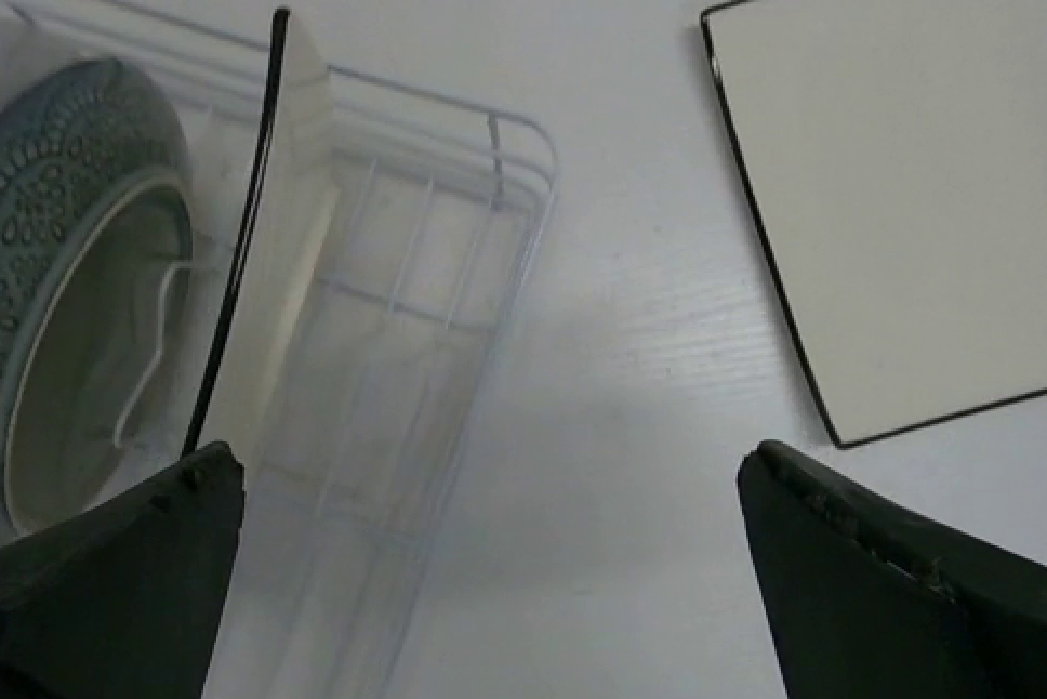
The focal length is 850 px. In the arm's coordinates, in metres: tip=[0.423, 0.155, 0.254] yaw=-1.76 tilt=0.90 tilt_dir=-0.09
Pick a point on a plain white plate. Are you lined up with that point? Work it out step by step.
Plain white plate: at (952, 109)
Going straight down, the gripper lands at: (561, 403)
Error right in the picture: about 0.187 m
Error up in the picture: about 0.138 m
Picture right, in the arm's axes = (cos(yaw), sin(yaw)) = (cos(-1.76), sin(-1.76)) = (-0.188, -0.982)
Picture up, in the arm's axes = (-sin(yaw), cos(yaw)) = (0.982, -0.188)
Move = error right * picture right + error up * picture up = 0.187 * (-0.188, -0.982) + 0.138 * (0.982, -0.188) = (0.100, -0.210) m
New position = tip + move = (0.423, 0.155) + (0.100, -0.210) = (0.523, -0.055) m
Distance to move = sqrt(0.100^2 + (-0.210)^2) = 0.233 m
Lined up (within 0.02 m)? 0.233 >= 0.02, so no
